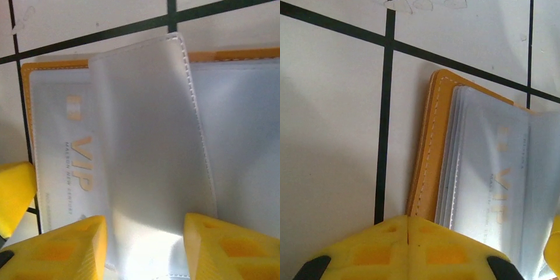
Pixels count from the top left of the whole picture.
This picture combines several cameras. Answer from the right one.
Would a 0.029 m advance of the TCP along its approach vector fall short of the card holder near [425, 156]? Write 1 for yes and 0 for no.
0
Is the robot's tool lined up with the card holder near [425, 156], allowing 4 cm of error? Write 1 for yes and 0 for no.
1
